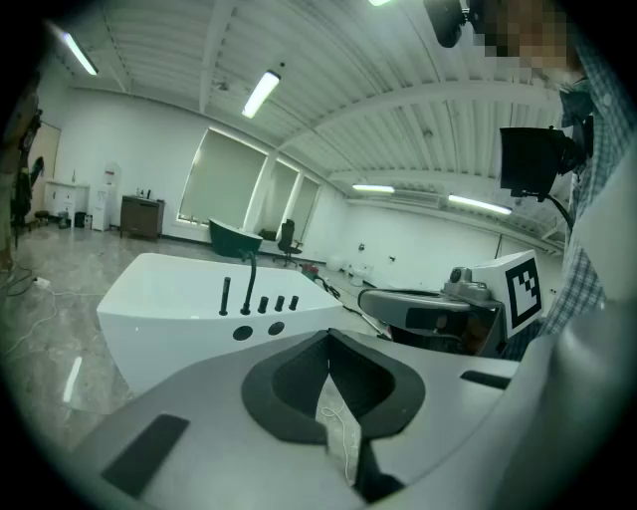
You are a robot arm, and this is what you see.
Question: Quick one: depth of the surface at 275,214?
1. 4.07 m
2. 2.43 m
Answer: 1

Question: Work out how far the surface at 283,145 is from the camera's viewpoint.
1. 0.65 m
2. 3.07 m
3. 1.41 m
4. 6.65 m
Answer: 2

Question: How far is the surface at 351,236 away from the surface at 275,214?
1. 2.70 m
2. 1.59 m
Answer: 1

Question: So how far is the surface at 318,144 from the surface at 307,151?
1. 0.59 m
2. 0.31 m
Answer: 1

